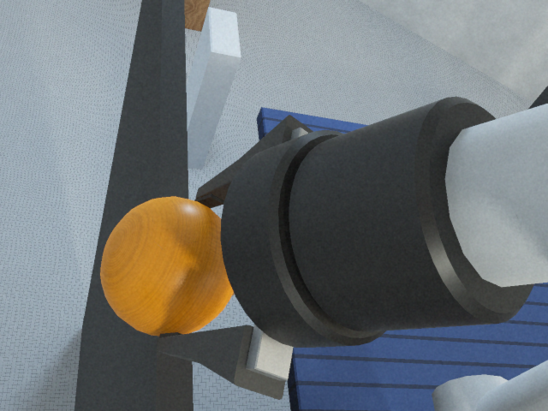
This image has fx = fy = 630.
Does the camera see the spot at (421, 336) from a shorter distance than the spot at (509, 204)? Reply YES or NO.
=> NO
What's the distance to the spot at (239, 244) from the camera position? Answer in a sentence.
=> The camera's distance to the spot at (239, 244) comes out to 22.6 centimetres.
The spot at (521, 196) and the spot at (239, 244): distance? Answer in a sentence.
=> The Euclidean distance from the spot at (521, 196) to the spot at (239, 244) measures 9.9 centimetres.
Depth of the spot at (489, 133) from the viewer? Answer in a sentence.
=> From the viewpoint of this photo, the spot at (489, 133) is 18.4 centimetres away.
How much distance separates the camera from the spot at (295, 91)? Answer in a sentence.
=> From where the picture was taken, the spot at (295, 91) is about 222.8 centimetres away.
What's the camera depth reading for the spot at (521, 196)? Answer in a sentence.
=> The spot at (521, 196) appears at a camera distance of 16.9 centimetres.
